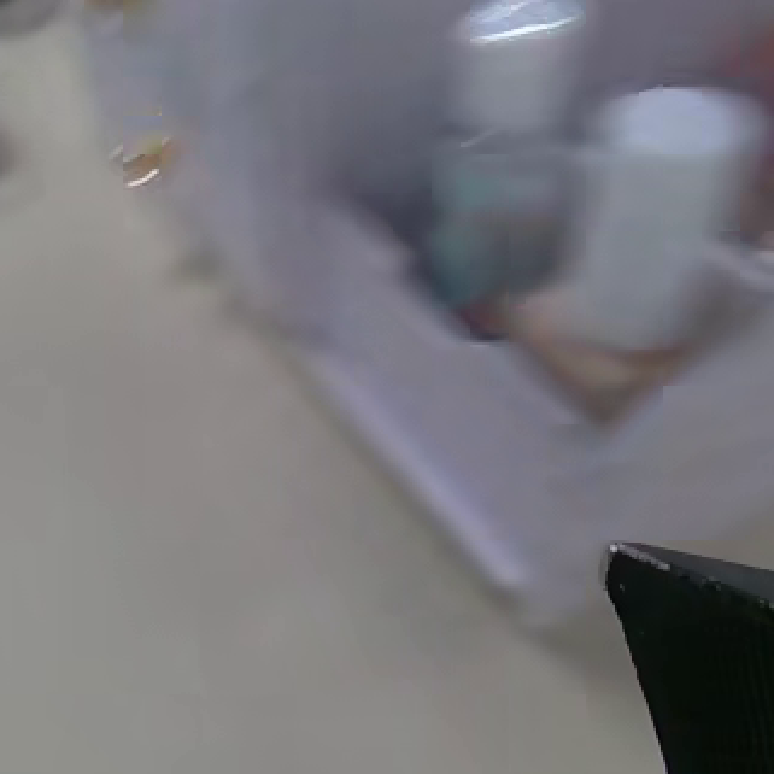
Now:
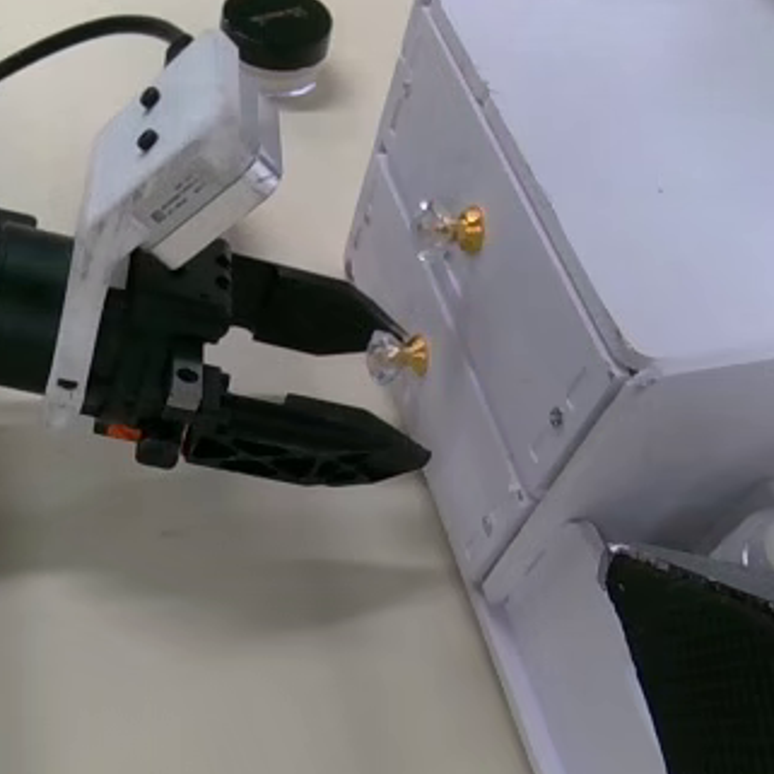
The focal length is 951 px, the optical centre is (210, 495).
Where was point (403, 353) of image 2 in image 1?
[150, 155]
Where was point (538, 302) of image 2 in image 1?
[204, 1]
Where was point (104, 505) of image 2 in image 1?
out of view
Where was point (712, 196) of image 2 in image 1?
out of view
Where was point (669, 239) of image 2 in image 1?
out of view
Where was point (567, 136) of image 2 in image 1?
out of view
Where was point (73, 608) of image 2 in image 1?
out of view
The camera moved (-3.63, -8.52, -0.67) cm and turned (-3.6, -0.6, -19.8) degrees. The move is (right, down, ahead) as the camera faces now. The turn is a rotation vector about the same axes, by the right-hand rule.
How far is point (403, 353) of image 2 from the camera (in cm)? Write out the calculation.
Match in image 1: (150, 155)
Lens distortion: small
Without the rotation = (150, 155) rotated by (3.6, 0.6, 19.8) degrees = (290, 89)
Shift in y = 89 − 353 = -264 px
Pixels from centre = 89 − 495 = -406 px
Depth = (focal length × move down − pixels from centre × move ahead) ÷ shift = (951 × (-8.52) − (-406) × (-0.67)) ÷ (-264) = (-8102.52 − 272.02) ÷ (-264) = -8374.54 ÷ (-264) = 31.7 cm
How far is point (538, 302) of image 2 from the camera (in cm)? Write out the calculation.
Match in image 1: (204, 1)
Lens distortion: small
Without the rotation = (204, 1) rotated by (3.6, 0.6, 19.8) degrees = (398, -47)
Shift in y = -47 − 302 = -349 px
Pixels from centre = -47 − 495 = -542 px
Depth = (focal length × move down − pixels from centre × move ahead) ÷ shift = (951 × (-8.52) − (-542) × (-0.67)) ÷ (-349) = (-8102.52 − 363.14) ÷ (-349) = -8465.66 ÷ (-349) = 24.3 cm
